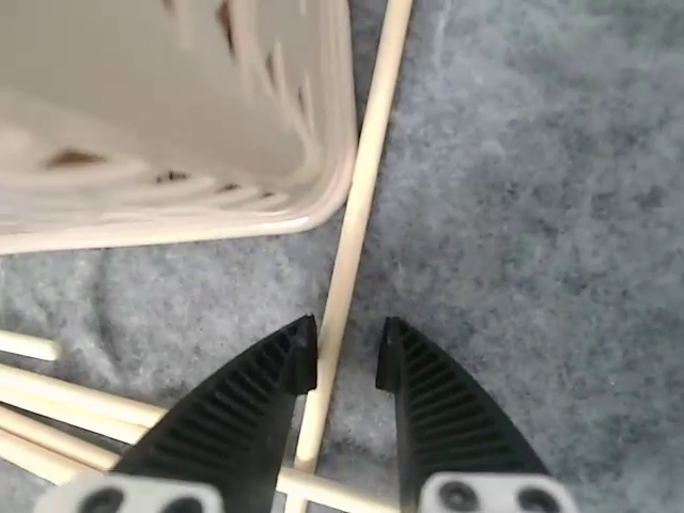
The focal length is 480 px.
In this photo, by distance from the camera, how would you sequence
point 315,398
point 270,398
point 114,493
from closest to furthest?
point 114,493, point 270,398, point 315,398

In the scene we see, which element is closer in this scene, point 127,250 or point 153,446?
point 153,446

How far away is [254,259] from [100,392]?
74 millimetres

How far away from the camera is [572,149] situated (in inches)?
5.25

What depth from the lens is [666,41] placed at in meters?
0.13

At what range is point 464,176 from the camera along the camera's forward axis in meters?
0.14

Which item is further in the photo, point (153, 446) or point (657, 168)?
point (657, 168)

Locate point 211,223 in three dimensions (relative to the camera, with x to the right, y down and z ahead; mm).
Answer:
(-41, -9, 158)

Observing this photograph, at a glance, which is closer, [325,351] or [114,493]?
[114,493]

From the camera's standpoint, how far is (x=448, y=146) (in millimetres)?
143

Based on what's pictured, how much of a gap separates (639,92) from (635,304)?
56 mm

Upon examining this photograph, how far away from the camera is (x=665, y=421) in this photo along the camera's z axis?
0.13 m

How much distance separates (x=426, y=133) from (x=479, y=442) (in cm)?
9.0

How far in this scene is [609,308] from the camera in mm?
131

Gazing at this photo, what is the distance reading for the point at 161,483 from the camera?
0.242 feet

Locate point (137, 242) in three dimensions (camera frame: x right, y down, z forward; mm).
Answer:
(-69, -4, 169)

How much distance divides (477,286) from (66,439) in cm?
14.9

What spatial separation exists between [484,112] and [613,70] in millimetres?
34

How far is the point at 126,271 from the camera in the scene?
17.3 cm

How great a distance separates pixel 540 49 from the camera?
13.4 centimetres

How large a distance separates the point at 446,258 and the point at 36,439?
155 millimetres

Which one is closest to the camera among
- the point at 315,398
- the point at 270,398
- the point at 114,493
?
the point at 114,493

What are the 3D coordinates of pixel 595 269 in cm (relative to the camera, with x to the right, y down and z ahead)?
(7.0, 0.5, 13.2)
